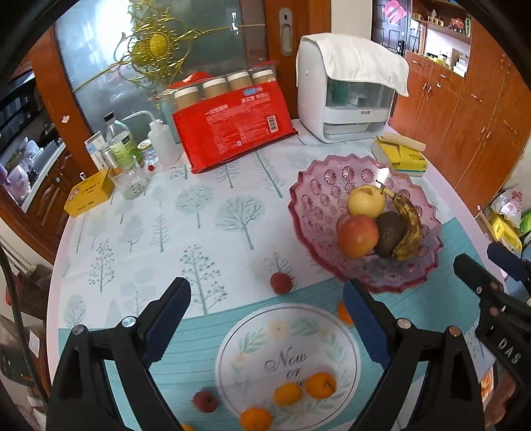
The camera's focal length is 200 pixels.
Which sits in front relative to the camera, the pear at (365, 201) or the desk at (199, 212)?
=> The pear.
will need to grip the red berry at (281, 283), how wide is it
=> 33 millimetres.
For this image, determine the depth of the red berry at (281, 283).
=> 275 millimetres.
i need the depth for the pink bowl at (312, 199)
=> 344 millimetres.
